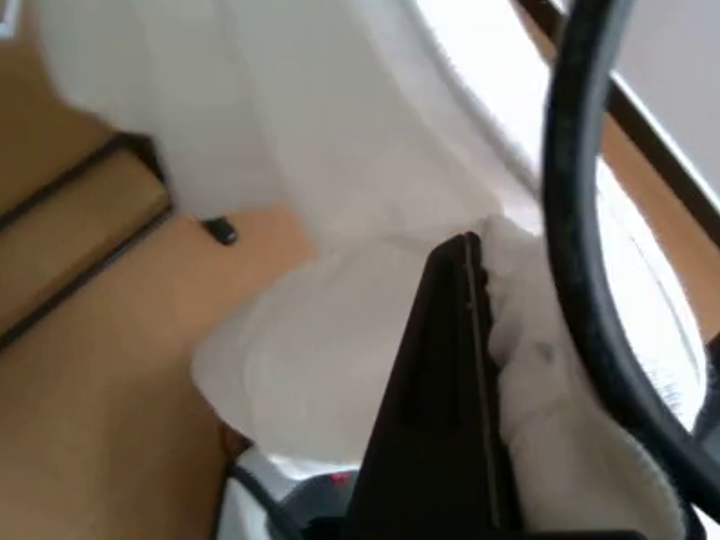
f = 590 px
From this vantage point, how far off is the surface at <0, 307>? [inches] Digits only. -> 46.5
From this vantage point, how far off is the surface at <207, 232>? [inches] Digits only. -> 50.1
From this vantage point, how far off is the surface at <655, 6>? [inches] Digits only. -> 49.7
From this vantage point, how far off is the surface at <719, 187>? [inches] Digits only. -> 55.3
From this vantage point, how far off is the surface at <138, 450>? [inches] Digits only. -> 46.2
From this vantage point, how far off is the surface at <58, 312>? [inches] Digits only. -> 47.1
